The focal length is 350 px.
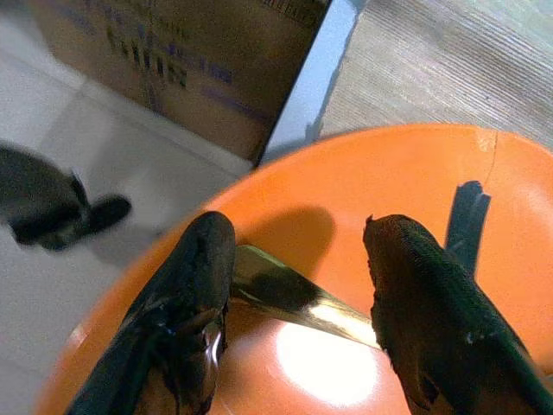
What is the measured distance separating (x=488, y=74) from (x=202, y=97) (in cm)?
54.2

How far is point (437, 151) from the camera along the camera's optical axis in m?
0.133

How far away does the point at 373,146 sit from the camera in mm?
125

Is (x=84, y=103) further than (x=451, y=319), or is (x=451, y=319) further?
(x=84, y=103)

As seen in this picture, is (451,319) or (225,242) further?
(225,242)

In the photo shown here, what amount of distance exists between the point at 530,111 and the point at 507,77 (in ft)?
0.056

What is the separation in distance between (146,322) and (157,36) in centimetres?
52.2

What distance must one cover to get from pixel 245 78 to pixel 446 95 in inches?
16.46

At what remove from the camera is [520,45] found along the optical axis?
0.150 meters

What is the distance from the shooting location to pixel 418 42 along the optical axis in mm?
137

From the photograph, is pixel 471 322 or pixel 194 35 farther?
pixel 194 35

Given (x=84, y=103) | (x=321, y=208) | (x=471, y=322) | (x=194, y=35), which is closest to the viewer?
(x=471, y=322)

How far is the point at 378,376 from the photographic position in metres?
0.117

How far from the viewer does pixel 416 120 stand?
0.130m

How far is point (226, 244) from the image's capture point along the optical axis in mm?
87

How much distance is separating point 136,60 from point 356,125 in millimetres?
573

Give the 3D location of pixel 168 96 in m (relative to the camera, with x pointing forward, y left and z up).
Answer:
(0.682, 0.211, 0.209)

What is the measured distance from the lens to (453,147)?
0.445ft

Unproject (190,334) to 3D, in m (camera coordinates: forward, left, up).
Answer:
(0.063, 0.016, -0.023)

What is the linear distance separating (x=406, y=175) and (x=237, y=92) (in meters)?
0.473

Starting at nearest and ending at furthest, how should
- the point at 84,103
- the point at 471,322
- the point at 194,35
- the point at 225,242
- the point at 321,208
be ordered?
the point at 471,322 → the point at 225,242 → the point at 321,208 → the point at 194,35 → the point at 84,103

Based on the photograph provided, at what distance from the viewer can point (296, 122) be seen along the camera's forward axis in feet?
0.371

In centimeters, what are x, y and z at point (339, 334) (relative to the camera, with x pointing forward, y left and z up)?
(11.5, -2.0, -4.3)
